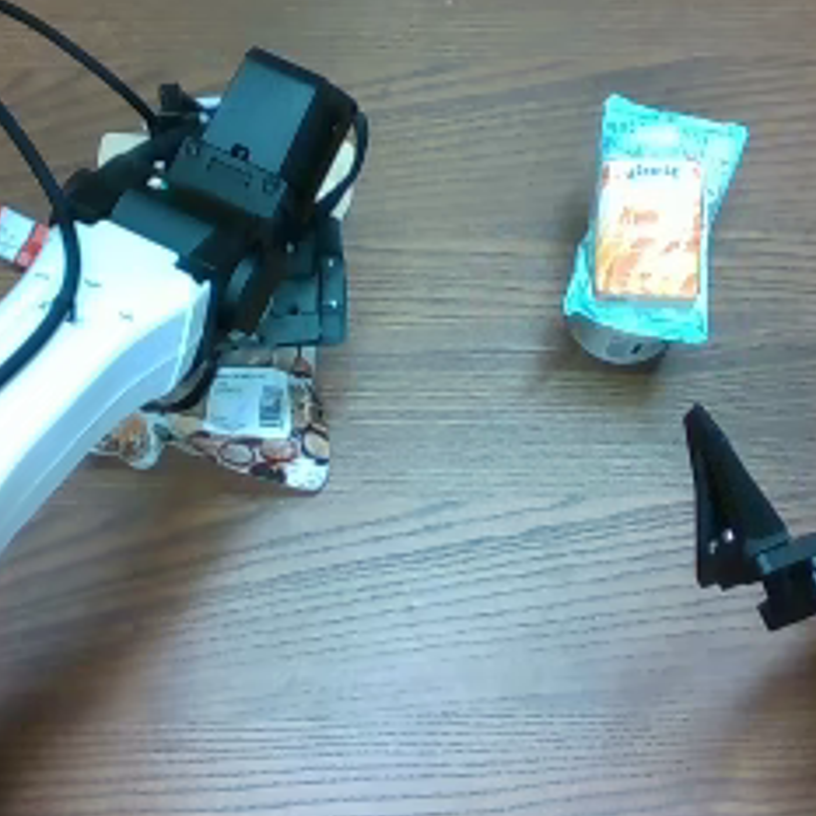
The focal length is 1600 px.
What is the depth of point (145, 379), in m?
0.58
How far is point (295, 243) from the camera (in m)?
0.80
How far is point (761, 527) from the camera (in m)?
0.68
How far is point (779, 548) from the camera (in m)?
0.68
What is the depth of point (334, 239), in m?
0.82
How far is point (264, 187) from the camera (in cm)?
67.1
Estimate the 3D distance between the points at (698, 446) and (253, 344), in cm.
22.1
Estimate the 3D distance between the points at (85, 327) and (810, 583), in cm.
33.1
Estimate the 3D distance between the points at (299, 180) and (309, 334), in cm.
12.1
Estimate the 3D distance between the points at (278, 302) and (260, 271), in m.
0.17
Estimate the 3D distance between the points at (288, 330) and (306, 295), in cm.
1.9
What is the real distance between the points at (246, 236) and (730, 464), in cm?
24.7
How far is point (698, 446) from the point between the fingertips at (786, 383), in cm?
5.4
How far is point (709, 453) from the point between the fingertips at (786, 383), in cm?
5.8
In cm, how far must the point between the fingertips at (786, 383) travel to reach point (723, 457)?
6.1
